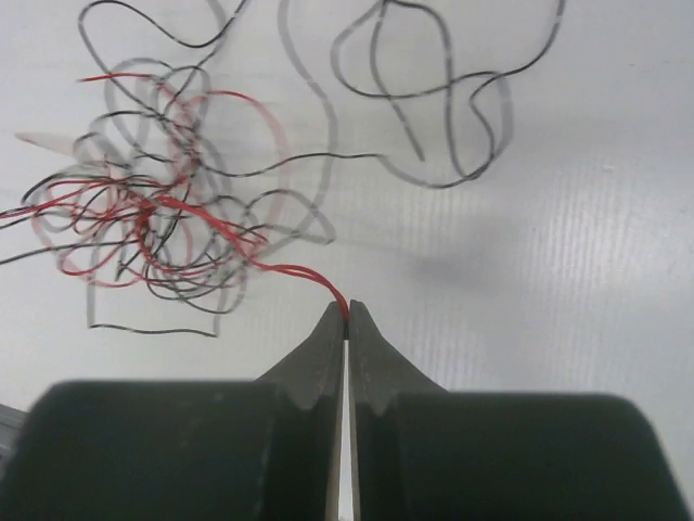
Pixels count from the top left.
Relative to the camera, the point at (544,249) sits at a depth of 21.9 cm.
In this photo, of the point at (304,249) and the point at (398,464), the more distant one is the point at (304,249).
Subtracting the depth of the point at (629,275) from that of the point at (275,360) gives 6.6 cm.
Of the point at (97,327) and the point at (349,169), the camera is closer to the point at (349,169).
